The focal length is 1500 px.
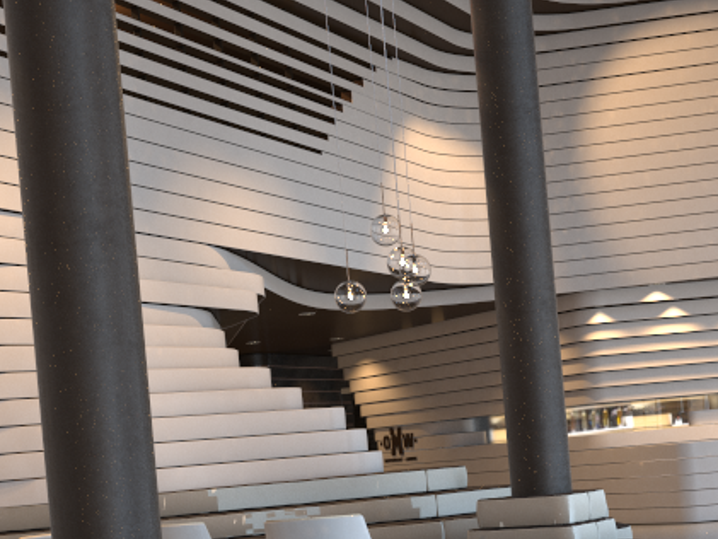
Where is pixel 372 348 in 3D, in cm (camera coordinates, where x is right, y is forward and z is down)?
(19, 2081, 110)

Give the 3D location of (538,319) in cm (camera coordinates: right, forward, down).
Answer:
(108, 907, 30)

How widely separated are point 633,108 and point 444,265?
276cm

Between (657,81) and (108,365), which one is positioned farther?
(657,81)

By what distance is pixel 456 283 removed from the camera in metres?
16.9

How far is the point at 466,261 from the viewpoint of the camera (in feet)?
55.7

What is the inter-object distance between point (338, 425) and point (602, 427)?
23.8 feet

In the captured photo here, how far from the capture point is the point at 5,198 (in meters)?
10.3

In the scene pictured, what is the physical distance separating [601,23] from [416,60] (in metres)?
2.17

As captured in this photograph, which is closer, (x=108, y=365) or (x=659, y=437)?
(x=108, y=365)

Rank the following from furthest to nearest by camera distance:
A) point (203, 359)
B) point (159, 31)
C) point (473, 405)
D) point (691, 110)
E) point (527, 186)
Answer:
point (473, 405) > point (691, 110) > point (159, 31) > point (203, 359) > point (527, 186)

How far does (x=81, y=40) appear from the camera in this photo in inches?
207

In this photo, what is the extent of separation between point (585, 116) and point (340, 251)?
13.3 ft

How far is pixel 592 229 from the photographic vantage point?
17012 millimetres

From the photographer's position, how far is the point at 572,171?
56.2 ft

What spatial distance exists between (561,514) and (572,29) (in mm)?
9507

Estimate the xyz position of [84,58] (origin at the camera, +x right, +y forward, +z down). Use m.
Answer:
(-0.92, 5.26, -0.70)

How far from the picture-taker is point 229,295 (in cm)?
1249

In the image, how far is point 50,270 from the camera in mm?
5159

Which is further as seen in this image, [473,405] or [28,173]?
[473,405]

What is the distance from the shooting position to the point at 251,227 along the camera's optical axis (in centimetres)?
1315

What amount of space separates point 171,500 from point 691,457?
27.2 feet

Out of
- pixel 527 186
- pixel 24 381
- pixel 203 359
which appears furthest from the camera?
pixel 203 359
